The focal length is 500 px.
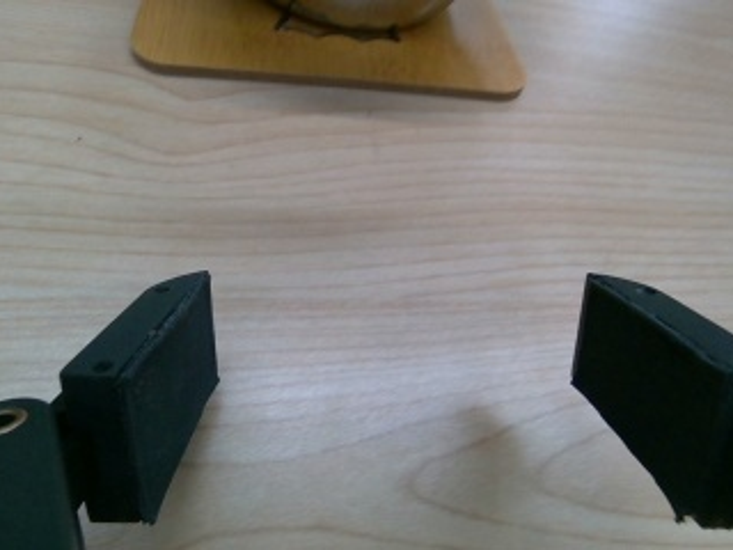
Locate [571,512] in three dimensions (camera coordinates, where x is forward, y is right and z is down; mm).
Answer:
(112, 46, 53)

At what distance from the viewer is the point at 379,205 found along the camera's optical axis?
15.0 centimetres

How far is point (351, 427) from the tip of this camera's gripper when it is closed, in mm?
29

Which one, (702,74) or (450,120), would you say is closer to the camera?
(450,120)

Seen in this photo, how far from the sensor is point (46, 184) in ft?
0.439

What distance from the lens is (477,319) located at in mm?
135

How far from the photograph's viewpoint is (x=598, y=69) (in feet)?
0.701

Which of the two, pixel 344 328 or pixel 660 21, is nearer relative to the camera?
pixel 344 328

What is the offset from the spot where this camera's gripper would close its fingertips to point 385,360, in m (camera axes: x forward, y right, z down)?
(0.010, -0.002, 0.014)

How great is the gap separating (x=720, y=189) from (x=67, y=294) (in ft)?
0.708

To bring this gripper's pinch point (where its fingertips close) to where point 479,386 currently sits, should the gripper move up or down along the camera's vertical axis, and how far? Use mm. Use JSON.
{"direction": "down", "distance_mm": 20}

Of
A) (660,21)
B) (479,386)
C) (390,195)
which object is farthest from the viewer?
(660,21)

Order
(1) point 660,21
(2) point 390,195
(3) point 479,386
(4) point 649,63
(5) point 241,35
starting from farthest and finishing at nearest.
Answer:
(1) point 660,21, (4) point 649,63, (5) point 241,35, (2) point 390,195, (3) point 479,386

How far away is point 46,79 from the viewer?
15.5 cm

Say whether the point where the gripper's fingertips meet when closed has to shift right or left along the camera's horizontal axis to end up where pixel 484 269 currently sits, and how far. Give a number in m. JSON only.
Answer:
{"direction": "right", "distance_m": 0.028}

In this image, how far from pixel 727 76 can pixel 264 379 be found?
0.820 ft

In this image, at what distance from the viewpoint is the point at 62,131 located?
144 millimetres

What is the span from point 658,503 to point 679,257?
0.263ft

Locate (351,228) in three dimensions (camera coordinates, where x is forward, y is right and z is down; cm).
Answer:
(14.4, -0.4, -1.4)

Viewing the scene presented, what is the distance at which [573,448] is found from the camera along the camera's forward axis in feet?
0.394

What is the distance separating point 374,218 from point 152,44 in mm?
100

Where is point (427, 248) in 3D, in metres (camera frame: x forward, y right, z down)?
(0.145, 0.017, -0.008)

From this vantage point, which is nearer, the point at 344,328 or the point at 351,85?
the point at 344,328

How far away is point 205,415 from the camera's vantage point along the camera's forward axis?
0.108 m

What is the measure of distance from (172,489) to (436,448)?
0.057 meters

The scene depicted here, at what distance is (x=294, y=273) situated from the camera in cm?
13.2
